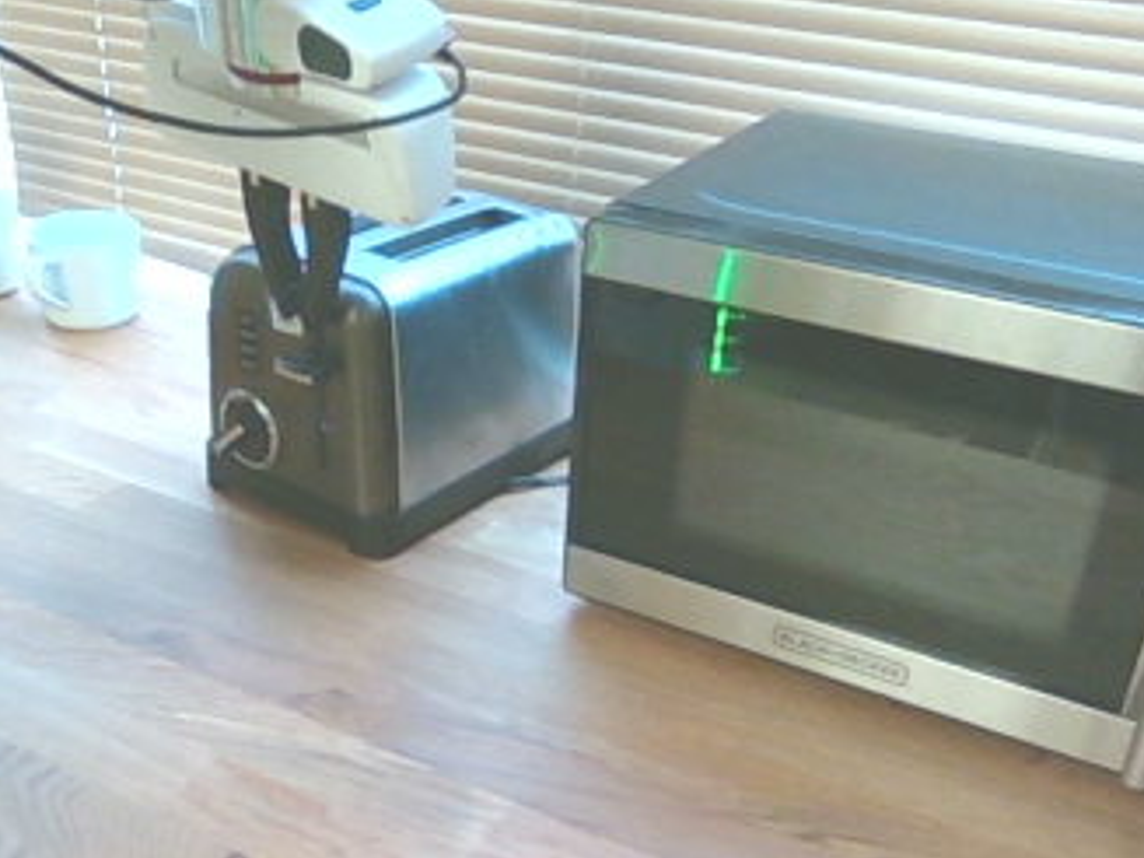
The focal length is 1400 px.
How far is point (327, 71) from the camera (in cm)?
66.8
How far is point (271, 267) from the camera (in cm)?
81.4
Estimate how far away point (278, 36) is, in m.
0.668
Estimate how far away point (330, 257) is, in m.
0.776
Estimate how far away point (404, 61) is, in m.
0.663
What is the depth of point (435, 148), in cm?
69.3
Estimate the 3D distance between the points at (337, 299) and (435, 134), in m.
0.145
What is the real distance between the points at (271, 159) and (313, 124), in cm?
4.4
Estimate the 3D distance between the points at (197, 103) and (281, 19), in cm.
11.7
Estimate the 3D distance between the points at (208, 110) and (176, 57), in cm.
3.2
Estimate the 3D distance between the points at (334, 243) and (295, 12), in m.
0.143
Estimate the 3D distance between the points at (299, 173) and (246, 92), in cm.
5.0
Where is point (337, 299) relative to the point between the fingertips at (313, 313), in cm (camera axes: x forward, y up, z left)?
-2.4, 0.4, -1.6
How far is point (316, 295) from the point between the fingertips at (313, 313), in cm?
3.1
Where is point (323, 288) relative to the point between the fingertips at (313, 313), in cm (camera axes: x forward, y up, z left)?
-3.8, 0.8, -0.9
